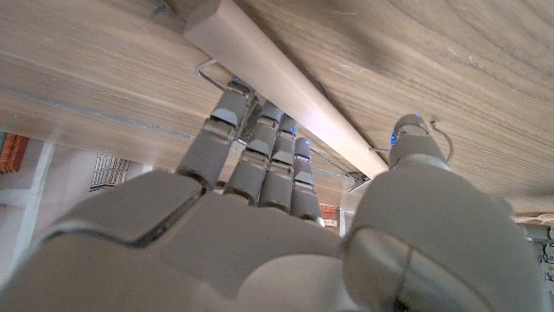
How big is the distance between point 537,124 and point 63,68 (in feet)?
1.34

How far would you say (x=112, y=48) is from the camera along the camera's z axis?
0.622 ft

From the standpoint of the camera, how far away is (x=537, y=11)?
0.329ft

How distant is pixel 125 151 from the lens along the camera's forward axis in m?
0.47

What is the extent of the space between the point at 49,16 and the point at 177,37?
0.09 metres

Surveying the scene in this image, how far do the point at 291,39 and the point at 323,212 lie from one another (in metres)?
0.56

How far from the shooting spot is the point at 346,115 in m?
0.21

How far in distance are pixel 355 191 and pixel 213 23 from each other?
1.375ft

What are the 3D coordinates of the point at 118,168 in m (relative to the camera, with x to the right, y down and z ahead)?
(-0.341, 0.025, 0.546)

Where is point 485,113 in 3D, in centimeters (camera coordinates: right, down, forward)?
(16.5, -3.1, 17.3)

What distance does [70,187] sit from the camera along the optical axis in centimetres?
51.6

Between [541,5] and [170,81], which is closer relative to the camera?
[541,5]

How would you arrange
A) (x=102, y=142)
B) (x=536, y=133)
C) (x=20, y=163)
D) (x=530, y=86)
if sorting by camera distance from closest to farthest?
(x=530, y=86)
(x=536, y=133)
(x=102, y=142)
(x=20, y=163)

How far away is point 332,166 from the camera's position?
0.35 meters

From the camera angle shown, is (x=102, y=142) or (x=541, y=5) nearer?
(x=541, y=5)

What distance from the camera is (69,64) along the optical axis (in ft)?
0.73

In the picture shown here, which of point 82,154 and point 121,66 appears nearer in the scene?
point 121,66

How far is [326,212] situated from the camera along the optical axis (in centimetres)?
65.7

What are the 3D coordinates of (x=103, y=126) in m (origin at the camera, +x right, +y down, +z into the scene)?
(-0.245, -0.040, 0.360)

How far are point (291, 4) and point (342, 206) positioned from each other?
575 mm

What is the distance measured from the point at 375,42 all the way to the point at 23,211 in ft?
2.13

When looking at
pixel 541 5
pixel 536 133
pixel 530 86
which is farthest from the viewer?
pixel 536 133

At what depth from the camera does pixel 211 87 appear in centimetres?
21.4
